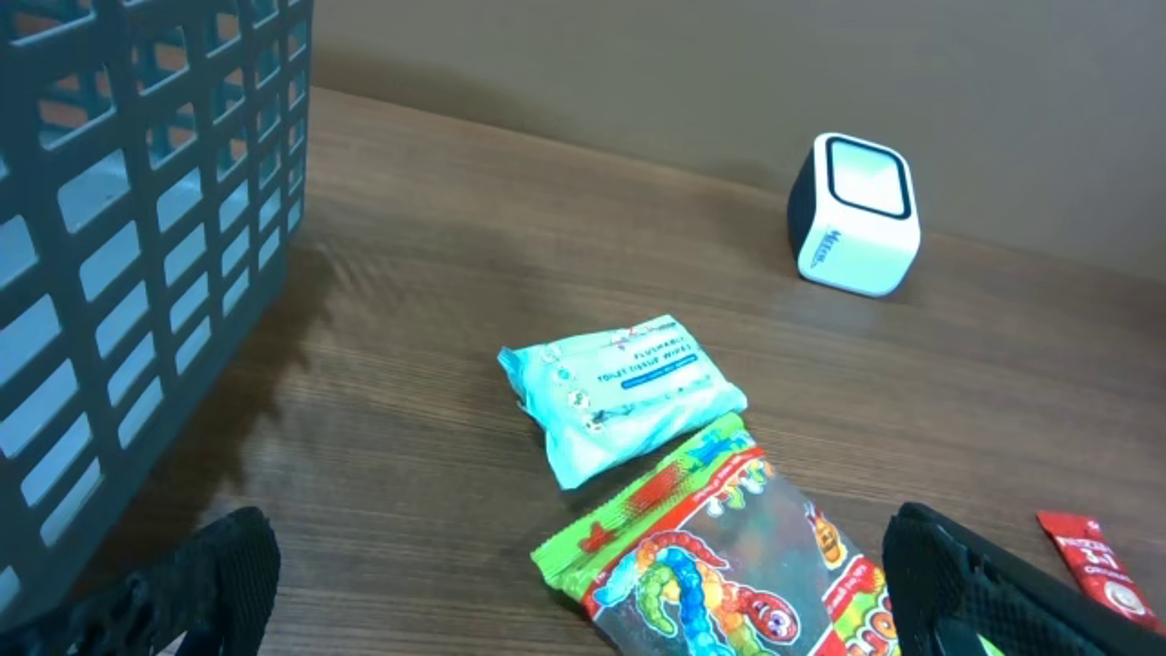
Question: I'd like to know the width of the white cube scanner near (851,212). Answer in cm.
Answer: 11.6 centimeters

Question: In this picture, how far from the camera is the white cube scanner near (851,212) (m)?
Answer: 0.461 meters

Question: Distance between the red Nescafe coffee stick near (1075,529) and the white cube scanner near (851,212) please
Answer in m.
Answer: 0.252 meters

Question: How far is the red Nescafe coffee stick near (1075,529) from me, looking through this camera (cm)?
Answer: 33.5 centimeters

